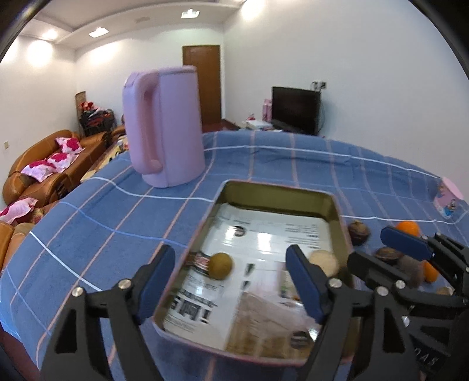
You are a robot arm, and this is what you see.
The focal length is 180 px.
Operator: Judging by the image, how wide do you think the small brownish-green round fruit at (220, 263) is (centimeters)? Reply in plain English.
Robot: The true width of the small brownish-green round fruit at (220, 263) is 2.3 cm.
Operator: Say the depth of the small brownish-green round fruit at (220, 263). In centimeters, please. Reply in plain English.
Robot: Seen from the camera, the small brownish-green round fruit at (220, 263) lies at a depth of 16.0 cm.
